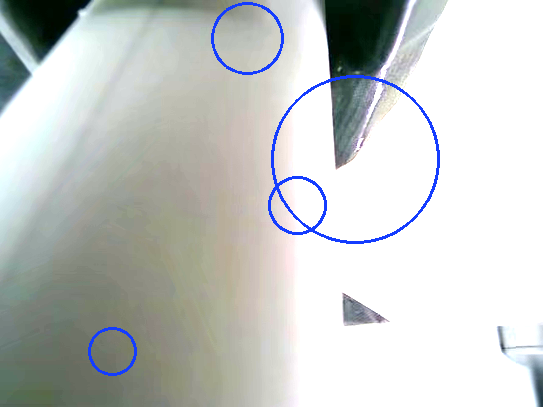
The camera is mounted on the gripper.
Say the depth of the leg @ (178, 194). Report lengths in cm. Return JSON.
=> {"estimate_cm": 4.6}
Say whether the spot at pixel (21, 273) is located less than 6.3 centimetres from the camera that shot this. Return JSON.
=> {"estimate": true}
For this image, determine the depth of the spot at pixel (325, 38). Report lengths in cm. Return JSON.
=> {"estimate_cm": 6.0}
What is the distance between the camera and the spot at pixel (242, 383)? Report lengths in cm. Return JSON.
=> {"estimate_cm": 4.1}
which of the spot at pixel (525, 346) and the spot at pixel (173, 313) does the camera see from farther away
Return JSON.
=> {"estimate": "spot at pixel (525, 346)"}
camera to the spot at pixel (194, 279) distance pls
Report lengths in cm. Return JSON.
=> {"estimate_cm": 4.3}
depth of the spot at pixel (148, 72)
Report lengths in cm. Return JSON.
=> {"estimate_cm": 5.5}
